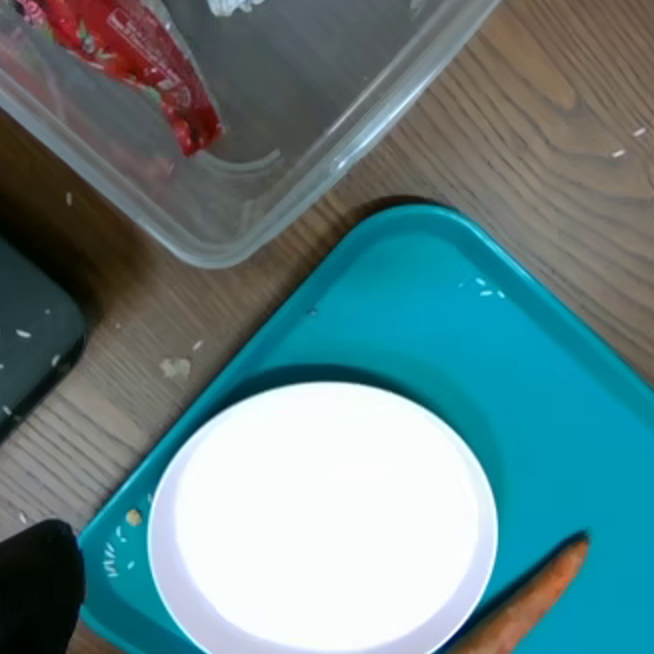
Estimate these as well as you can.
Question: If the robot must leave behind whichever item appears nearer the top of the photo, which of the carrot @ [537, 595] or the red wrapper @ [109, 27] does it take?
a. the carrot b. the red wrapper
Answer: a.

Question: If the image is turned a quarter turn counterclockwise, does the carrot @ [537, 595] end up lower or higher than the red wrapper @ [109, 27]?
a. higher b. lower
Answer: a.

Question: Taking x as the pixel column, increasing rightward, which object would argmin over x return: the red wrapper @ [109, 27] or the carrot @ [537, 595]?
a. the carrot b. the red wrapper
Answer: b.

